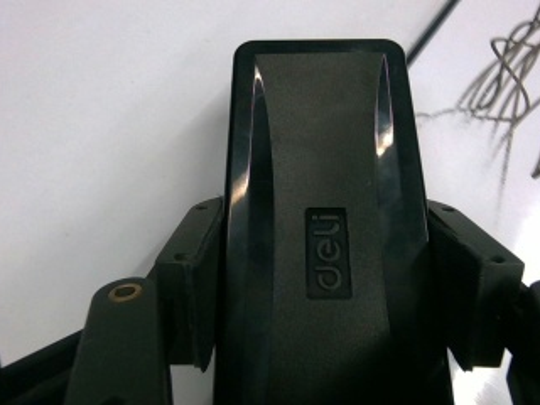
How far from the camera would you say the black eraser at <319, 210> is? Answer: Approximately 8 cm.
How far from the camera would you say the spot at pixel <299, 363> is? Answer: Approximately 7 cm.
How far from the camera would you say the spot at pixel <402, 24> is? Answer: Approximately 15 cm.
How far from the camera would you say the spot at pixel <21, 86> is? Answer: Approximately 15 cm.
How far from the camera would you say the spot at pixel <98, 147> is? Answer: Approximately 14 cm.
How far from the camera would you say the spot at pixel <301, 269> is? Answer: Approximately 8 cm.
